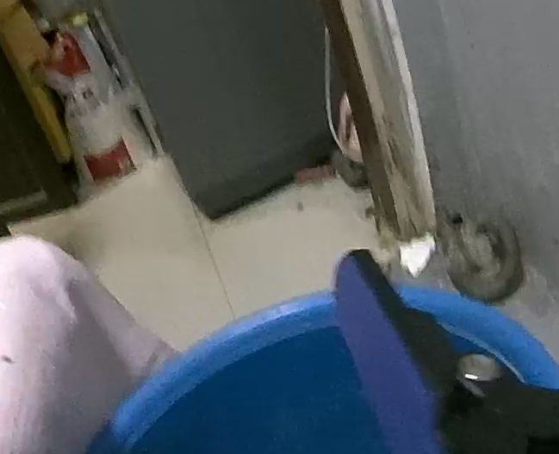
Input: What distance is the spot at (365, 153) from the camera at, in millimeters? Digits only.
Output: 988
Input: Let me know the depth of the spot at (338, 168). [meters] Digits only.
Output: 1.230
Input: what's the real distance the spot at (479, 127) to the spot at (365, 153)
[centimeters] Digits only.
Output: 24.2
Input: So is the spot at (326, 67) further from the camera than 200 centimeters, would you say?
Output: no
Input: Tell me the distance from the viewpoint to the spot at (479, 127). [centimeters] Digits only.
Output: 81.3
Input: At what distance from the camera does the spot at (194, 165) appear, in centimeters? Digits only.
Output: 115.9
